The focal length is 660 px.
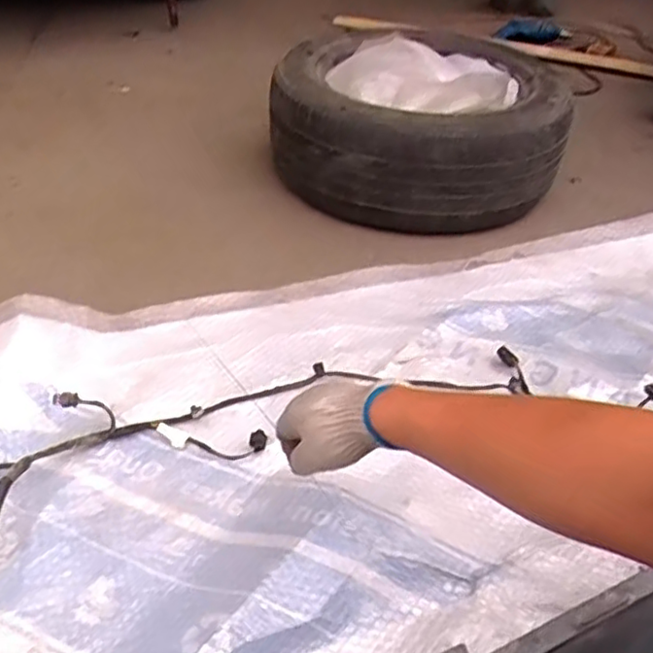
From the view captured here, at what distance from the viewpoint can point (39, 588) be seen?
674 millimetres

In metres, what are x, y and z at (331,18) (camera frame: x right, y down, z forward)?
(0.020, -1.152, 2.463)

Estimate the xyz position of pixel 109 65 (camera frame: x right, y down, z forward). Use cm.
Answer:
(-60.5, -72.7, 183.1)

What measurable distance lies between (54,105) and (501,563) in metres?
1.446

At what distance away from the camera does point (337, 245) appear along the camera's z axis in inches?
48.71

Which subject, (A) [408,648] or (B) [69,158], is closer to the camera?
(A) [408,648]

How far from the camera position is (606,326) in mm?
1054

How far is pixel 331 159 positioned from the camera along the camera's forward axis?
48.32 inches

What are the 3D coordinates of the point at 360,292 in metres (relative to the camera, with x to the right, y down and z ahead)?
(0.056, -0.056, 1.100)

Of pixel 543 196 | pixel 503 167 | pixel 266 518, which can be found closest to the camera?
pixel 266 518

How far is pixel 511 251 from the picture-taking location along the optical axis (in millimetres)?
1189

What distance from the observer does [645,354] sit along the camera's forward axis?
3.257ft

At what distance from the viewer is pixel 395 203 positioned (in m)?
1.217

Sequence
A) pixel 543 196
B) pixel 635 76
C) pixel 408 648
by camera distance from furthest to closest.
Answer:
1. pixel 635 76
2. pixel 543 196
3. pixel 408 648

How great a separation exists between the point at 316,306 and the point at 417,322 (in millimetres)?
165

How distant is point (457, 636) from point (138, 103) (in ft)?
4.410

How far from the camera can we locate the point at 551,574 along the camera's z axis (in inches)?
27.52

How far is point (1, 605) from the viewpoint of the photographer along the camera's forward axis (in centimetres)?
65.7

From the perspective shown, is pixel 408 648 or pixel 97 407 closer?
pixel 408 648

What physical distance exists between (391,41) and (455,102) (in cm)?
26.1

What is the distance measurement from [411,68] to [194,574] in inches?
41.92

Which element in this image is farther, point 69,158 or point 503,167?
point 69,158

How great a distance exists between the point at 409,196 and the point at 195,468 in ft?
2.131
